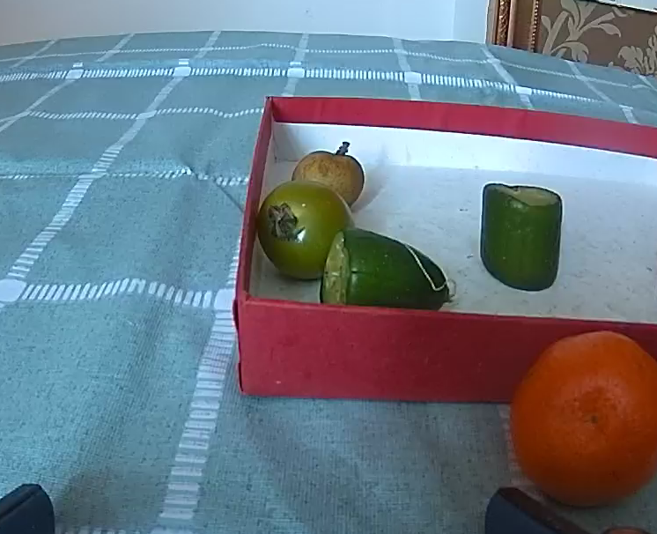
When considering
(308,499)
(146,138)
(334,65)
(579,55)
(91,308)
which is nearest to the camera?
(308,499)

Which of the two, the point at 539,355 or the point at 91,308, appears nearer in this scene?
the point at 539,355

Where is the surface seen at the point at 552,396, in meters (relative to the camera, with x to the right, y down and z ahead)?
(0.054, 0.030, 0.148)

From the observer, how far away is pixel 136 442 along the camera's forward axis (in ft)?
0.546

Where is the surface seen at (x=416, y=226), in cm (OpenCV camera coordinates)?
(3.7, -1.8, 27.8)

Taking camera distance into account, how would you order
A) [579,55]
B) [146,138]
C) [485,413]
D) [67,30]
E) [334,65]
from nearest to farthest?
[485,413] → [146,138] → [334,65] → [67,30] → [579,55]

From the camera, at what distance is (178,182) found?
1.016 feet

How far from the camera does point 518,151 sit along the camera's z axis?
0.336 meters

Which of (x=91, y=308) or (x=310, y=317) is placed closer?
(x=310, y=317)

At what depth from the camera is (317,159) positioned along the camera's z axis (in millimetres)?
275

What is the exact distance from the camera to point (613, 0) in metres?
0.853

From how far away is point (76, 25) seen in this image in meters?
0.784

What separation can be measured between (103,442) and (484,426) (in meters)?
0.107

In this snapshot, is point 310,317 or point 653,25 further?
point 653,25

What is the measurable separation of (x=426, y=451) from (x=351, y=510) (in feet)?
0.097

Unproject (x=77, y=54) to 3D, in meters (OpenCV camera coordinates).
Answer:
(-0.233, -0.207, 0.570)

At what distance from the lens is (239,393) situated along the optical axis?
0.187 meters

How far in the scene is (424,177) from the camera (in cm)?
32.2

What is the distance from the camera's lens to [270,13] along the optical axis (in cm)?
84.2

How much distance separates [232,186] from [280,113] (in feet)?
0.156

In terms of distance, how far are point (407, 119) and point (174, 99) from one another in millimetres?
184

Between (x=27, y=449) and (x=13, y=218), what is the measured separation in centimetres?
15.1

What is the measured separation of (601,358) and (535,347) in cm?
2.5
